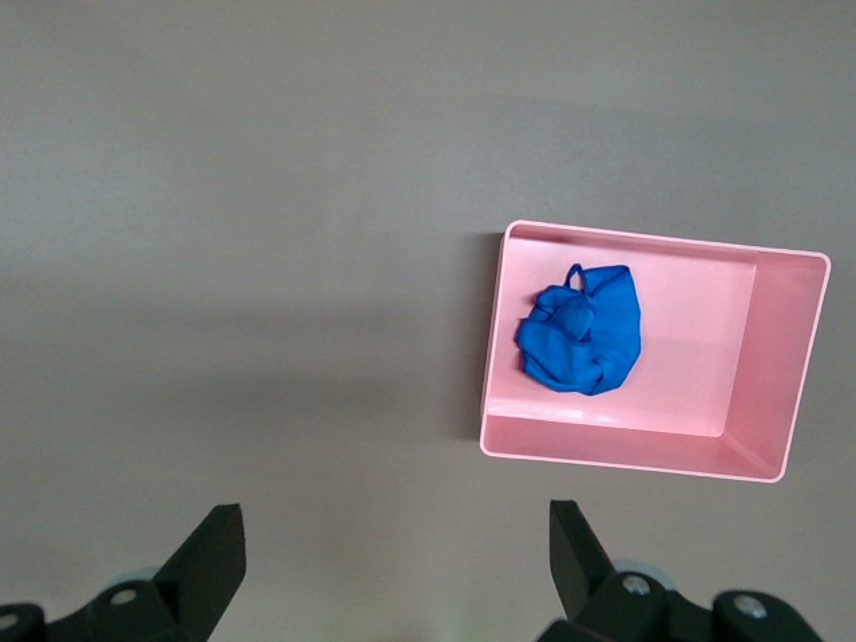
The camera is 61.2 centimeters above the table.
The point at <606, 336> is 2.6 centimeters above the table.
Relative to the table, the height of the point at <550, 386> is 2.8 centimeters.
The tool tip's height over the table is 46.1 centimeters.
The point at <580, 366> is 4.0 centimeters above the table.
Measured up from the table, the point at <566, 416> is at 0.0 centimeters.
